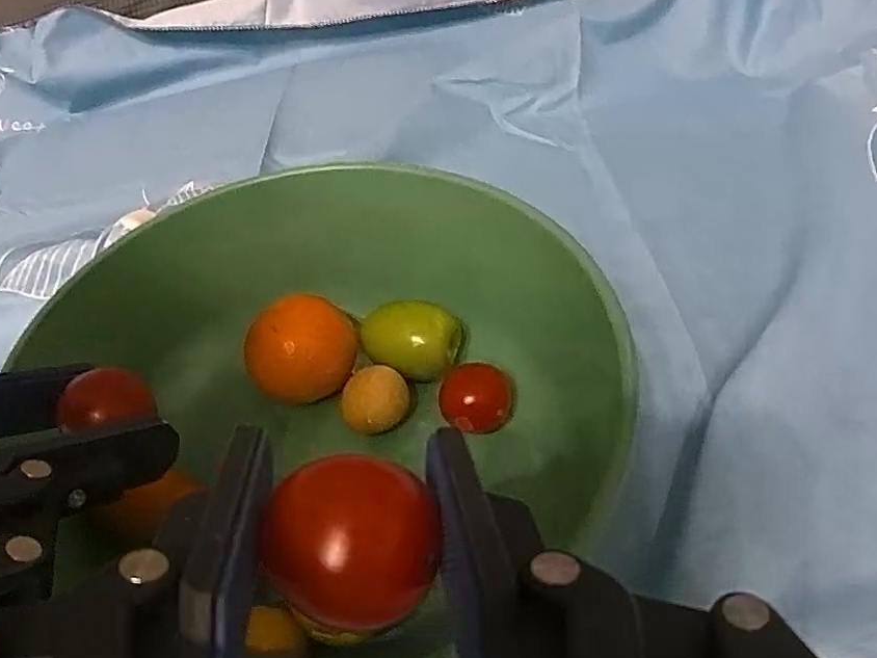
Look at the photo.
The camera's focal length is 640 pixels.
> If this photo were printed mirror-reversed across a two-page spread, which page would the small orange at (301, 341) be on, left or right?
Right
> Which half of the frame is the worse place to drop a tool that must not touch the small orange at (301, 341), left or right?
Left
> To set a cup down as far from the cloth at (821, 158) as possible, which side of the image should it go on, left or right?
Left
